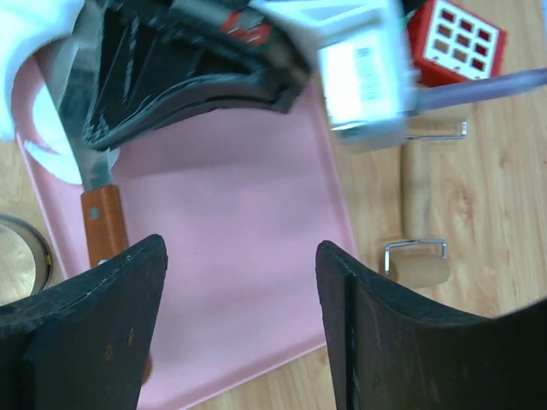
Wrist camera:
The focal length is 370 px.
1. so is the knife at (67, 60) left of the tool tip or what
Yes
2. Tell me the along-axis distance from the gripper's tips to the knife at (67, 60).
13.6 centimeters
